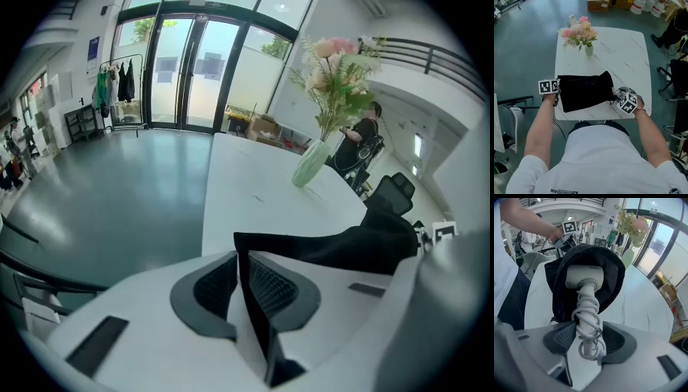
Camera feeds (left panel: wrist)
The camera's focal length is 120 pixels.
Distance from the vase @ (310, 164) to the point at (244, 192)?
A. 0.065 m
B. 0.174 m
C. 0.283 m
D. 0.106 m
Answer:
B. 0.174 m
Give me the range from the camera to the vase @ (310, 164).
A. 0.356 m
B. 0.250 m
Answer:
B. 0.250 m
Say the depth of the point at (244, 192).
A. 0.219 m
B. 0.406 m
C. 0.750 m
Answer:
A. 0.219 m
